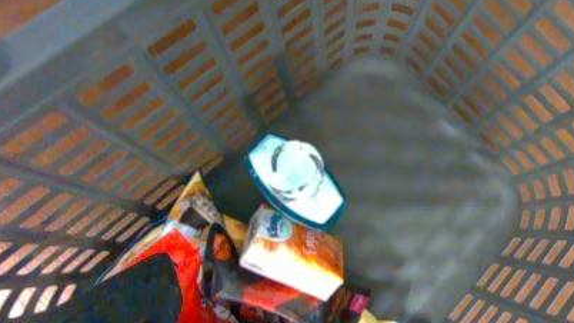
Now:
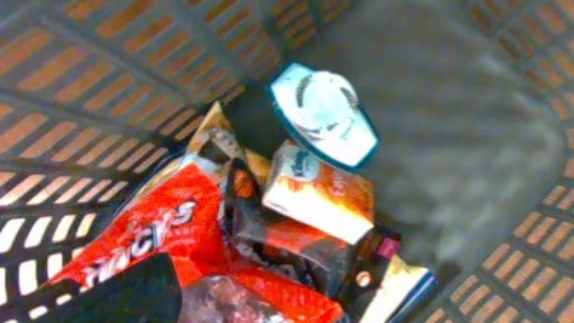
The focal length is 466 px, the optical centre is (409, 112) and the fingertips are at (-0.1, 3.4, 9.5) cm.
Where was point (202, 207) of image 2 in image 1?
[182, 271]
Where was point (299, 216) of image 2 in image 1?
[274, 275]
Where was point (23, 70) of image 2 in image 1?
[37, 148]
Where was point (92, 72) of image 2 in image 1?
[92, 148]
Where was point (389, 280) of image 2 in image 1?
out of view
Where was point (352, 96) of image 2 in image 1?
[319, 161]
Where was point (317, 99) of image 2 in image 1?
[289, 164]
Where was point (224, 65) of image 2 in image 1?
[205, 138]
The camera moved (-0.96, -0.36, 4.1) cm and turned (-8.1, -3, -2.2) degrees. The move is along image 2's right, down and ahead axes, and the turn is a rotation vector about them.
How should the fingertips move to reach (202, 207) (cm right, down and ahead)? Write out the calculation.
Match in image 1: (182, 271)
Lens distortion: small
Without the rotation = (182, 271) rotated by (8.1, 3, 2.2) degrees = (214, 190)
Shift in y = 190 - 207 = -17 px
Pixels from centre = 190 - 112 = 78 px
Depth = (focal length · move down - pixels from centre · move ahead) / shift = (466 · (-0.36) - 78 · 4.1) / (-17) = (-167.76 - 319.8) / (-17) = -487.56 / (-17) = 28.7 cm
Right of the camera ≈ -12.9 cm
Down from the camera ≈ 5.9 cm
Offset = (right, down, depth) - fingertips = (-12.9, 5.9, 28.7) - (-0.1, 3.4, 9.5) = (-12.8, 2.5, 19.2) cm
Is that point where the fingertips would close? no
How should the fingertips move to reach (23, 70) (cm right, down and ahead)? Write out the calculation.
Match in image 1: (37, 148)
Lens distortion: small
Without the rotation = (37, 148) rotated by (8.1, 3, 2.2) degrees = (75, 69)
Shift in x = 75 - 23 = 52 px
Pixels from centre = 75 - 409 = -334 px
Depth = (focal length · move right - pixels from centre · move ahead) / shift = (466 · (-0.96) - (-334) · 4.1) / 52 = (-447.36 - (-1369.4)) / 52 = 922.04 / 52 = 17.7 cm
Right of the camera ≈ -14.9 cm
Down from the camera ≈ -1.6 cm
Offset = (right, down, depth) - fingertips = (-14.9, -1.6, 17.7) - (-0.1, 3.4, 9.5) = (-14.8, -5.0, 8.2) cm
Is that point where the fingertips would close? no
